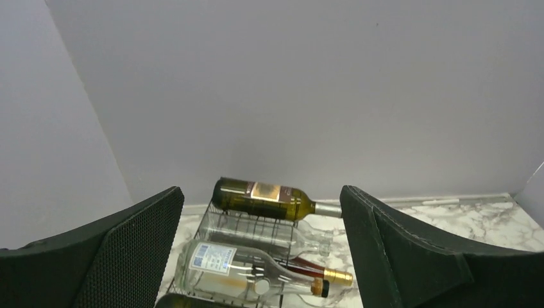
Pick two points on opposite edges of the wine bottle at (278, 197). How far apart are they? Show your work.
Physical span ≈ 7.3 cm
Opposite edges: (275, 218), (280, 185)
Span in the image = √((280 − 275)² + (218 − 185)²) = 33 px
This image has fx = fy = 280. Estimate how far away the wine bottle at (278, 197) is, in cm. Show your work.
Depth = focal length × physical span / span in the image = 280 × 7.3 / 33 = 61.9 cm
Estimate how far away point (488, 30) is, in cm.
54.5
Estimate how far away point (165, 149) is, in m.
0.670
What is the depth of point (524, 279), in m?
0.049
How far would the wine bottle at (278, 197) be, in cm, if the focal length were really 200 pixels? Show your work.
Depth = focal length × physical span / span in the image = 200 × 7.3 / 33 = 44.2 cm
